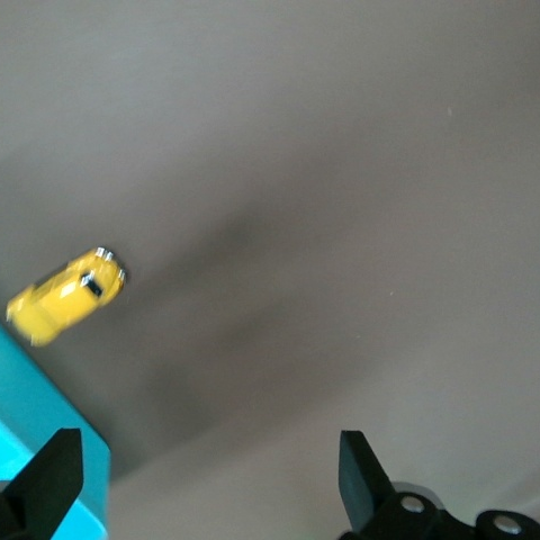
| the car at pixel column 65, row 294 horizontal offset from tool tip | Left 13.9 cm |
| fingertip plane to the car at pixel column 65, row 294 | 20.8 cm |
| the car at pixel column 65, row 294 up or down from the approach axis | Up |
